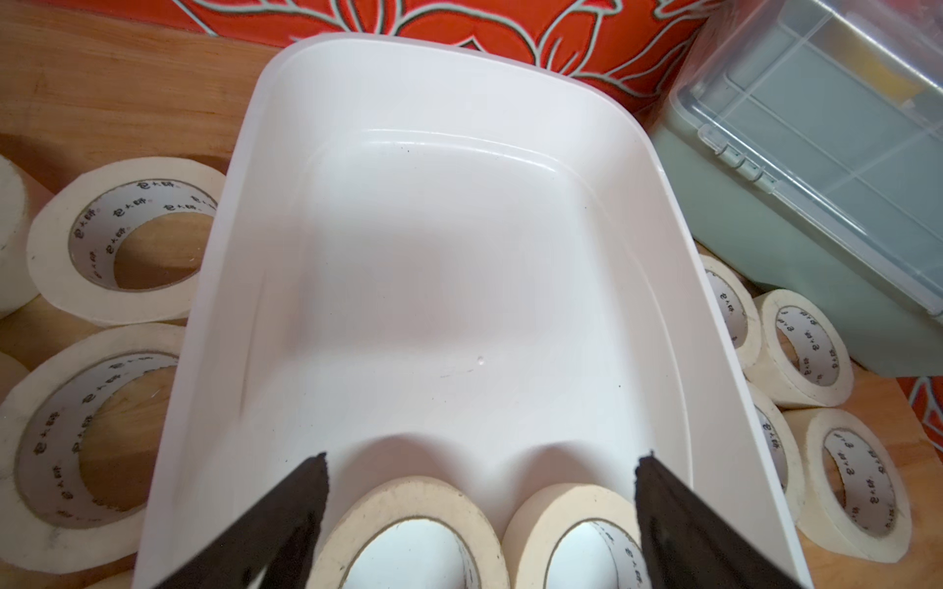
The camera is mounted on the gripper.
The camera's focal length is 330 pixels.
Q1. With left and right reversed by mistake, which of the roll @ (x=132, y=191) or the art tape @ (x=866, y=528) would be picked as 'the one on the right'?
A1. the roll

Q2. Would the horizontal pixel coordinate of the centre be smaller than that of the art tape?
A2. yes

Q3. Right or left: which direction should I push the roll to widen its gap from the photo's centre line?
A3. left

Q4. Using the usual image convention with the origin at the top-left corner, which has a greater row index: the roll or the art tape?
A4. the art tape

